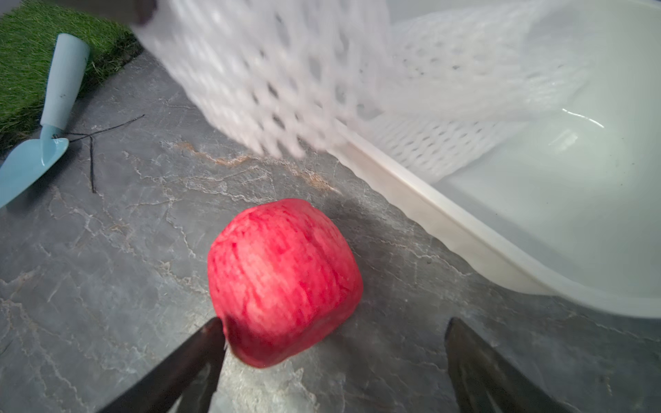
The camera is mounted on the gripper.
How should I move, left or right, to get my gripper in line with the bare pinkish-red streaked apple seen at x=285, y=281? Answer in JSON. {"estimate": "left"}
